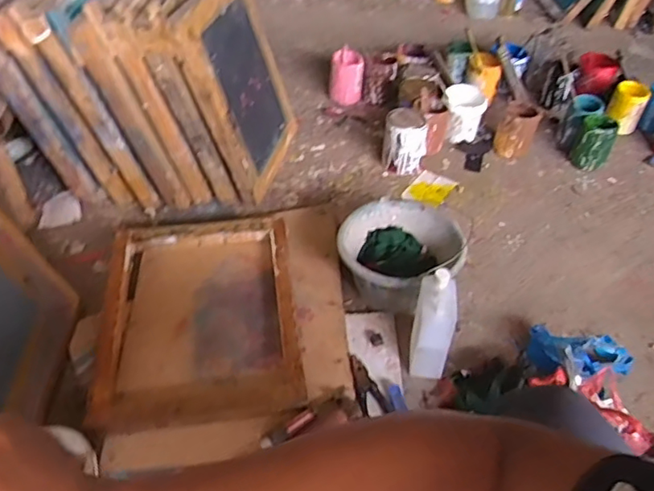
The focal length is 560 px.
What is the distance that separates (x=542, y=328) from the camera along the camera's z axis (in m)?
1.057

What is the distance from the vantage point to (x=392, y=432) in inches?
13.45

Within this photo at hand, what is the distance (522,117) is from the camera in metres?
1.426

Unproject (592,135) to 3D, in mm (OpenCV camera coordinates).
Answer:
(679, -281, 1396)

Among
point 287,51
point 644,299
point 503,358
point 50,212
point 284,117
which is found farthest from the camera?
point 287,51

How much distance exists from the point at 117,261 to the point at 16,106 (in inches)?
14.31

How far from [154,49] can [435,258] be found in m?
0.688

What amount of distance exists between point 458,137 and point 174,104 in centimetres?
77.3

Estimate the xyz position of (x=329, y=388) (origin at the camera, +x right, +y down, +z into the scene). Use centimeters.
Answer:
(0.5, 25.1, 99.2)

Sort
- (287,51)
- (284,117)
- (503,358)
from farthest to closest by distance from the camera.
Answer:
(287,51), (284,117), (503,358)

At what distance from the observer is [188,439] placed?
925 mm

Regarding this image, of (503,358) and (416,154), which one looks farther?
(416,154)

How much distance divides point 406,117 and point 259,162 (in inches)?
14.84

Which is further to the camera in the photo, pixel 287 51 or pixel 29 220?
pixel 287 51

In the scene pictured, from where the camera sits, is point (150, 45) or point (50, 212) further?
point (50, 212)

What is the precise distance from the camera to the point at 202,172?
1.303 meters

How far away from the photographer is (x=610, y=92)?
162.3 cm

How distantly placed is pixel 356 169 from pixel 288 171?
0.582 feet

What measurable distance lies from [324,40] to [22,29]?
96.9cm

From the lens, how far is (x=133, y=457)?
2.986 ft

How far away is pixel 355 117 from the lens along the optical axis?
160.9cm

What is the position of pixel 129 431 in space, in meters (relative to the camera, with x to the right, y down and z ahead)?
(-0.314, 0.297, 0.924)

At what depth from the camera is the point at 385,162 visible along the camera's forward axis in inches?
57.50
